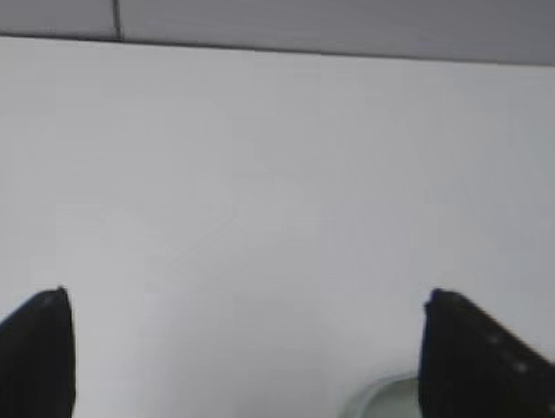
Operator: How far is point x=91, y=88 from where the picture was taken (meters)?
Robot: It's about 0.475 m away.
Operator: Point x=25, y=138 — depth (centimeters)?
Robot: Estimated at 45.8 cm.
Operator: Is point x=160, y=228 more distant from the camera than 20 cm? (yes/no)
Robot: Yes.
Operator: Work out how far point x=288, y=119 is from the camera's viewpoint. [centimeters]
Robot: Approximately 50.0 cm.
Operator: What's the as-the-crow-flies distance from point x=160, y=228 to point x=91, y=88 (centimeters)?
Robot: 11.4 cm or so.
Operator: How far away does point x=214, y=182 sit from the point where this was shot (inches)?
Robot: I'd estimate 18.8 in.
